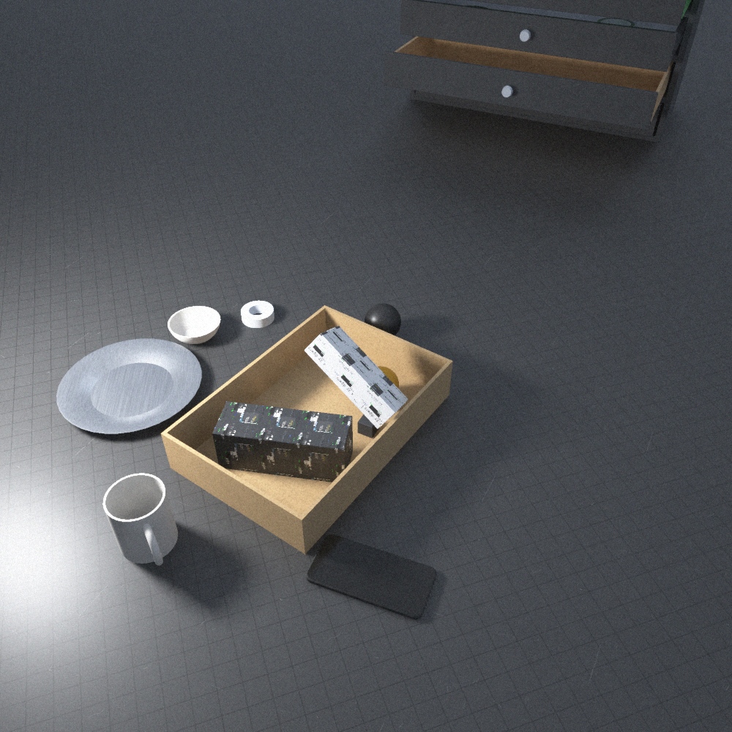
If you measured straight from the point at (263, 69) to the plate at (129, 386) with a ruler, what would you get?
1.592 metres

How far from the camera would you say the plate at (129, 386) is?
It's about 1.181 metres away.

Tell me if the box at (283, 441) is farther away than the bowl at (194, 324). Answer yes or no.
No.

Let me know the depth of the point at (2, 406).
About 1.149 metres from the camera.

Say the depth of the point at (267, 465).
Looks like 1.024 metres.

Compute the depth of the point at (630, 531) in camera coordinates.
Looks like 0.964 metres.

